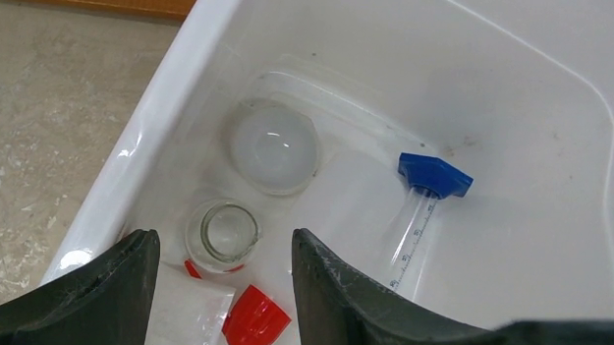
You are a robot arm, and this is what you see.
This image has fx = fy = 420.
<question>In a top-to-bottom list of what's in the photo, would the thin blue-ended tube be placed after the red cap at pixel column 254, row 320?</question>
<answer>No</answer>
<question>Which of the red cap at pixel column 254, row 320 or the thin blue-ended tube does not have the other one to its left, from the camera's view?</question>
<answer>The red cap</answer>
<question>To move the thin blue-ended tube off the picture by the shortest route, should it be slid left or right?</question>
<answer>Right</answer>
